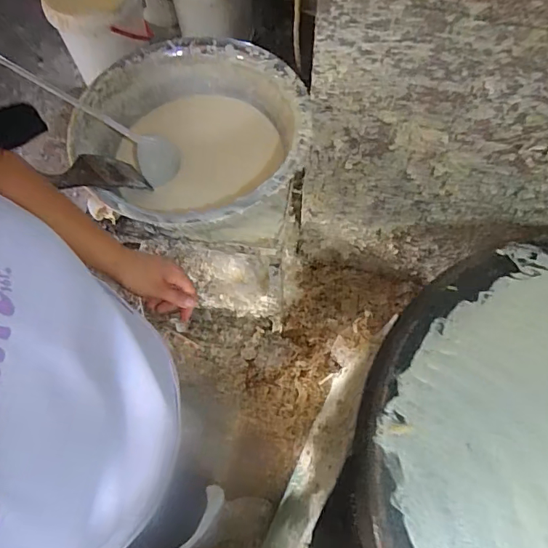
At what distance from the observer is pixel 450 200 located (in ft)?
3.186

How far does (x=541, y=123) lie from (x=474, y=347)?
410 millimetres

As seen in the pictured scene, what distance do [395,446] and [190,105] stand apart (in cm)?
73.2

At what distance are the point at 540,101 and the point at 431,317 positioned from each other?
0.395 meters

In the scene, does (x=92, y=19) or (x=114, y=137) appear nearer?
(x=114, y=137)

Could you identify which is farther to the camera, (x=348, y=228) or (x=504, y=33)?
(x=348, y=228)

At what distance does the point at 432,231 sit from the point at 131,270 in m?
0.754

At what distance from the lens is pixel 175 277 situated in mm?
566

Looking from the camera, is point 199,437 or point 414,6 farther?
point 199,437

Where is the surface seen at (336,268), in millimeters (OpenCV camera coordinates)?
(171, -14, 1311)

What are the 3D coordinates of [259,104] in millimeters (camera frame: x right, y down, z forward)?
(-28, -333, 945)

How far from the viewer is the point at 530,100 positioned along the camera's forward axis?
2.391 feet

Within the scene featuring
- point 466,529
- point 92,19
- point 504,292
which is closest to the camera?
point 466,529

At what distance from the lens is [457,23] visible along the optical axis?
0.665 metres

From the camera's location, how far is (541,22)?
634mm

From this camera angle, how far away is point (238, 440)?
1.231m

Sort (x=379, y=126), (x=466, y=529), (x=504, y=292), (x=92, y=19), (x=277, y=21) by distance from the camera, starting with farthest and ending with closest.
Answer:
(x=277, y=21), (x=92, y=19), (x=379, y=126), (x=504, y=292), (x=466, y=529)

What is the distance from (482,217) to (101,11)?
120.5 centimetres

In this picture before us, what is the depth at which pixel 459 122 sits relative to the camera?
0.804 metres

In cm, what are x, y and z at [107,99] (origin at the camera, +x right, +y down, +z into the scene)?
(-31.2, -32.5, 89.2)

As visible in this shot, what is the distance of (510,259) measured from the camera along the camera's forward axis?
2.059ft

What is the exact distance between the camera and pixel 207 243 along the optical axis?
89.9 cm

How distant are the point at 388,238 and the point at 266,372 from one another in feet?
1.563
